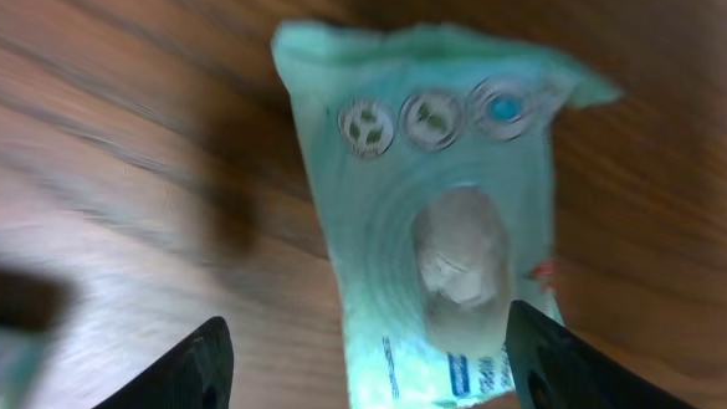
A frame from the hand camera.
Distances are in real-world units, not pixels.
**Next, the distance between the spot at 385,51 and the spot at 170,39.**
6 cm

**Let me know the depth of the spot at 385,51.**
11 cm

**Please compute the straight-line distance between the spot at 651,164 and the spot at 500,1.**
10 cm

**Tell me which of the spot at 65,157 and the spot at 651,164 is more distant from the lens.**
the spot at 651,164

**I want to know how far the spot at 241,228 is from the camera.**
12 cm

